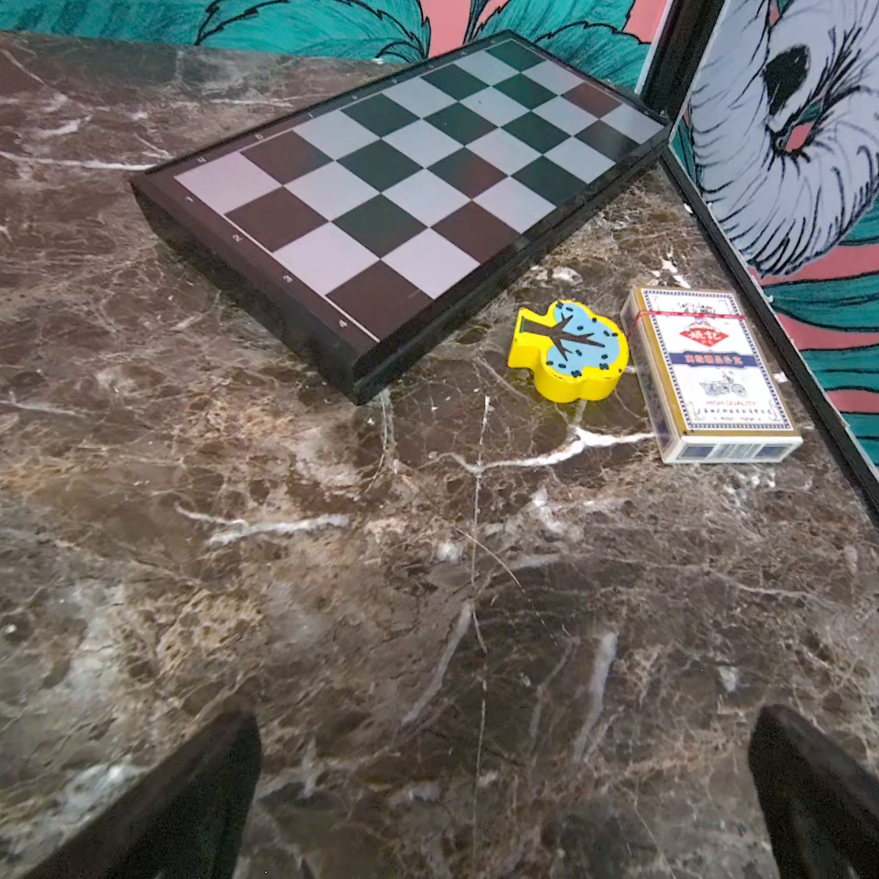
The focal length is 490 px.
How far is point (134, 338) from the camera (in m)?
0.212
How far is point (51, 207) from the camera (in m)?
0.241
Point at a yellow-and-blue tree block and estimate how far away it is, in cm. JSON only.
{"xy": [574, 352], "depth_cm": 23.0}
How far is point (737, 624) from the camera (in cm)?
19.5
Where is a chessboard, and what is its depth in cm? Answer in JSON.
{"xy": [374, 209], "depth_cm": 23.4}
